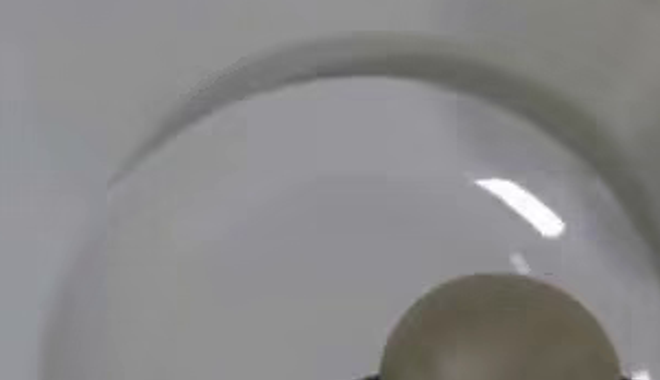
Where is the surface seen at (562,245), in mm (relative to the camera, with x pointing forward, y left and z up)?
(351, -117, -28)

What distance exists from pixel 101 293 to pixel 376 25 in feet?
0.61

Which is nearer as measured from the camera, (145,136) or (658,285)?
(658,285)

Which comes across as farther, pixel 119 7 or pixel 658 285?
pixel 119 7

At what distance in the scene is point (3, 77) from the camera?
15.03 inches

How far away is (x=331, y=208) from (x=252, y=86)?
0.07 m

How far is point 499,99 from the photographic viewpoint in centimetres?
36.1

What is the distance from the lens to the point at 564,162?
1.107 feet

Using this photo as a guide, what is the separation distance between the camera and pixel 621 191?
359mm

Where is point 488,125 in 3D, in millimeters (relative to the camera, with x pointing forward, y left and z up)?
(342, -76, 31)

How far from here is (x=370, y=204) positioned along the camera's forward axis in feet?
1.20

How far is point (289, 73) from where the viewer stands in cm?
37.0

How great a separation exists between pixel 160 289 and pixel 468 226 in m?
0.15

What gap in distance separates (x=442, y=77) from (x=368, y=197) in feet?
0.23

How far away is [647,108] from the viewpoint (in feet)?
1.17

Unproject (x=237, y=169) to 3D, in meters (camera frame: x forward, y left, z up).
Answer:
(0.362, 0.042, 0.009)

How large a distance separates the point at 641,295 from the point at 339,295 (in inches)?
6.02

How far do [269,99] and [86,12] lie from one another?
10.1 cm

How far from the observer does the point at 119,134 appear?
1.242 feet

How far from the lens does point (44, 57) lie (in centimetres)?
38.0
